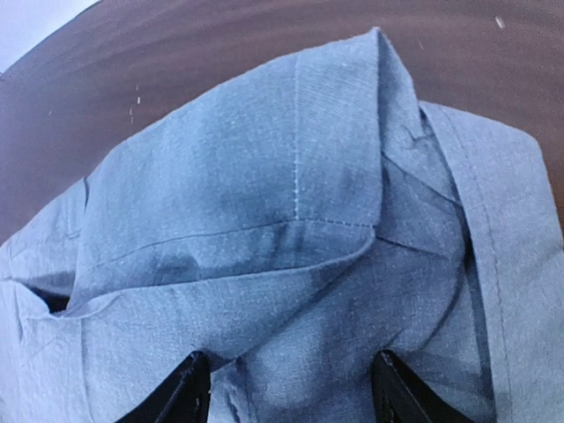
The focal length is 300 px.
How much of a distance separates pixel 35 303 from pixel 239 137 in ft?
0.61

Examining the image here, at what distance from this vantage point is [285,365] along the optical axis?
8.5cm

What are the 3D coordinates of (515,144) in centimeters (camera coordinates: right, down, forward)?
(7.7, -2.2, 7.8)

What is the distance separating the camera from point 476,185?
8.0 centimetres

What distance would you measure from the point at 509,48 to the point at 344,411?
15.8 centimetres

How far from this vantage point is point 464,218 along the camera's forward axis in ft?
0.27

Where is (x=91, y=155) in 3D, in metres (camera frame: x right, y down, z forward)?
(-0.129, -0.036, 0.166)

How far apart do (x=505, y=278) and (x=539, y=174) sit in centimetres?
3.7

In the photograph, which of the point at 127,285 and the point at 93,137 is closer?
the point at 127,285

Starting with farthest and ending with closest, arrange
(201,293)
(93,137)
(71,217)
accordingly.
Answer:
(93,137) → (71,217) → (201,293)

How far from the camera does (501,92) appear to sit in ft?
0.30

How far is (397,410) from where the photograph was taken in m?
0.07

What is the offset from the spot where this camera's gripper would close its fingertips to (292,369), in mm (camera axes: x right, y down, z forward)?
(0, -5, -8)

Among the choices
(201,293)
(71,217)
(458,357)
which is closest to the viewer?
(458,357)

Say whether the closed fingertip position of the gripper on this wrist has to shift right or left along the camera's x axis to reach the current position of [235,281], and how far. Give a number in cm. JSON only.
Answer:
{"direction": "left", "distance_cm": 1.8}

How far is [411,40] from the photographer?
108 mm

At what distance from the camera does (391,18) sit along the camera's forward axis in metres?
0.11

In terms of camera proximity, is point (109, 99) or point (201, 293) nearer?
point (201, 293)

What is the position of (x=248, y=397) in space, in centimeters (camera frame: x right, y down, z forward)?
(-1.3, 6.4, 8.8)

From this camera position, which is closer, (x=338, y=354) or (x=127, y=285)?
(x=338, y=354)

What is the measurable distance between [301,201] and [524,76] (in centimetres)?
10.9

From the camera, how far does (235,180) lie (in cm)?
10.2

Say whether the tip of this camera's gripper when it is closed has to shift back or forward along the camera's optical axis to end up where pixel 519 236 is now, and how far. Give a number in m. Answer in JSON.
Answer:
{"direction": "back", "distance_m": 0.020}

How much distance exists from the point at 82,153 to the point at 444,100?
0.21 meters

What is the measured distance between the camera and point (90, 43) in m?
0.20

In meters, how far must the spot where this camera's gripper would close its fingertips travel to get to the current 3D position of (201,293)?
0.04

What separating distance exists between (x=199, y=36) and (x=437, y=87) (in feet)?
0.43
